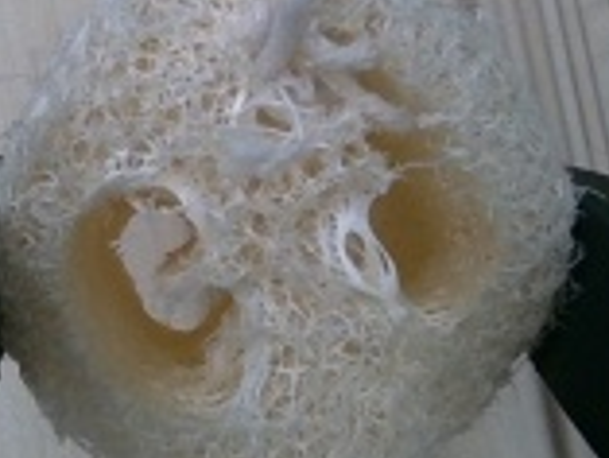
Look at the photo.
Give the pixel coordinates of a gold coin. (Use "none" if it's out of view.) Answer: none
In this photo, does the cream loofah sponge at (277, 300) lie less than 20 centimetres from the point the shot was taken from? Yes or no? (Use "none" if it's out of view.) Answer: yes
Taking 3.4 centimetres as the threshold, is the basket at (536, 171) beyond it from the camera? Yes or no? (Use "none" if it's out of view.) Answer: none
